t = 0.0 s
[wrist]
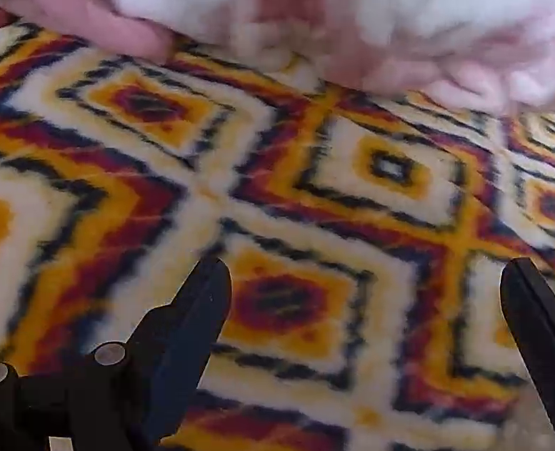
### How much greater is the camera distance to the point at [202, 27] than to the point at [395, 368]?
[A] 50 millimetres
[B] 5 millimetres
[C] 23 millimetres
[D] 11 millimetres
A

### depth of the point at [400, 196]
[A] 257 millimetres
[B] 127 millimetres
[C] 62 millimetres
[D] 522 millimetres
A

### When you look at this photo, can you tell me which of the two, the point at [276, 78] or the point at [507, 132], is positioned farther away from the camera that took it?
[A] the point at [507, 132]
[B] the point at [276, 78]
A

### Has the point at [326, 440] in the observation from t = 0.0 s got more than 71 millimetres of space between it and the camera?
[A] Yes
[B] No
A

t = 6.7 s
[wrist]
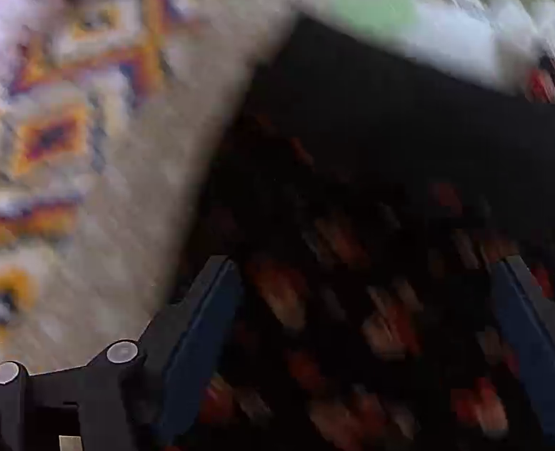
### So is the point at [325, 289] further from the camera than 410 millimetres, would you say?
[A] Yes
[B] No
B

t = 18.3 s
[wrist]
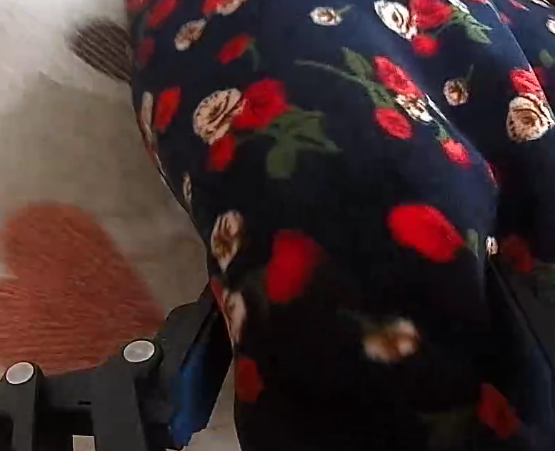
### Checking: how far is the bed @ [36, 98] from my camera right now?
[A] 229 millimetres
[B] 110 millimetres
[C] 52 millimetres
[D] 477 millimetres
A

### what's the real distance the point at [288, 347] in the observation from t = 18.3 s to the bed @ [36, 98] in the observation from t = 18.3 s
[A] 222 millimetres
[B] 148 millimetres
A

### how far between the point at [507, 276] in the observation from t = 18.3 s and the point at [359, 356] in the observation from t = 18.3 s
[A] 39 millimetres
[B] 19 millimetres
A

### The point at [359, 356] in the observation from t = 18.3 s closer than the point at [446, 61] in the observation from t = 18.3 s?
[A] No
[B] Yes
B

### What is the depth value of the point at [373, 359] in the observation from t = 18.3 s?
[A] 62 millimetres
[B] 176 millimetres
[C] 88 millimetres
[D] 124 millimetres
C

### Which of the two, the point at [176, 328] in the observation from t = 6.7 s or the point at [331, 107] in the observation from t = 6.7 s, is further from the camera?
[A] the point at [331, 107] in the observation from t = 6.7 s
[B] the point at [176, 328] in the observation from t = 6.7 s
A

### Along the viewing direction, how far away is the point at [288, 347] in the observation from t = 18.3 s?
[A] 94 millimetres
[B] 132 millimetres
A

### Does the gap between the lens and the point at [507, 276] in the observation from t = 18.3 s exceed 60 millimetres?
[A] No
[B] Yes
B

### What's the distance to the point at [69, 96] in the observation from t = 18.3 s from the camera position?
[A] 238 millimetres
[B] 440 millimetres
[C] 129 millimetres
A

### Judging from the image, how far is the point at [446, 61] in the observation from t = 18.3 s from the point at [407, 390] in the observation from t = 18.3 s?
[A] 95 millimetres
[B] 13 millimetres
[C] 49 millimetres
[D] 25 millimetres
A

